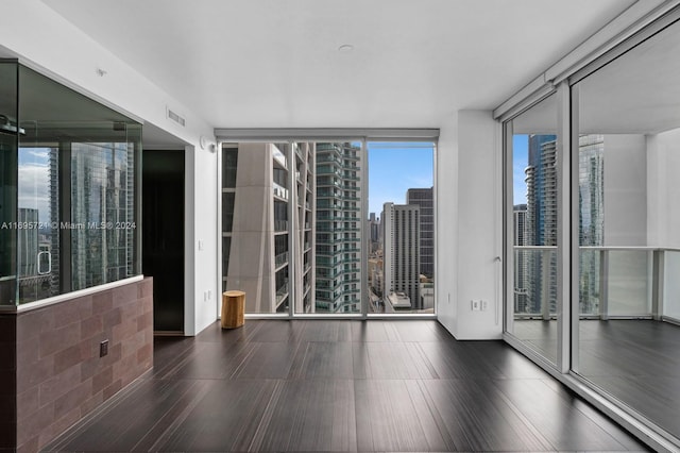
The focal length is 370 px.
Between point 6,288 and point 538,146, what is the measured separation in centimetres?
445

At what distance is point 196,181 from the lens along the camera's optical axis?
15.3ft

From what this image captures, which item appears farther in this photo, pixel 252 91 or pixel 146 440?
pixel 252 91

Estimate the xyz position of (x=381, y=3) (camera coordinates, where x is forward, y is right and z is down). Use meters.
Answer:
(2.32, 0.26, -1.40)

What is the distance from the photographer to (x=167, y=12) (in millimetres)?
2406

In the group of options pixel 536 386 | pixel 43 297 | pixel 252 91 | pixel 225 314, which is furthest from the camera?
pixel 225 314

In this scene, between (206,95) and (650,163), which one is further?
(206,95)

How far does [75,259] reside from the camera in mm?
2625

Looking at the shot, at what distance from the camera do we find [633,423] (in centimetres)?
239

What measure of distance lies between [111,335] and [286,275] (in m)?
2.74

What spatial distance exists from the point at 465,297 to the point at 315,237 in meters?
2.31

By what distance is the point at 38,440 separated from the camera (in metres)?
2.24

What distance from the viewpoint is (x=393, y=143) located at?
5.44 m

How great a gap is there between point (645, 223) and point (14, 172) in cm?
397

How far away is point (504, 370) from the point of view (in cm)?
349

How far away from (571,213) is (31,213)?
13.0ft

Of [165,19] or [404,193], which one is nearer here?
[165,19]

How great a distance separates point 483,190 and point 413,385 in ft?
8.21

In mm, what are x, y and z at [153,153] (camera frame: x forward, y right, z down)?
(4680, -2374, -926)

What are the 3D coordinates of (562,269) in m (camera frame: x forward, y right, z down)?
(3.16, 1.91, 0.37)

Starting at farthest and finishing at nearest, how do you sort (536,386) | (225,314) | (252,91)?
1. (225,314)
2. (252,91)
3. (536,386)

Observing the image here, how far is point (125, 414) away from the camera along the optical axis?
268 centimetres

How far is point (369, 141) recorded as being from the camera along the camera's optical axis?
17.8 feet
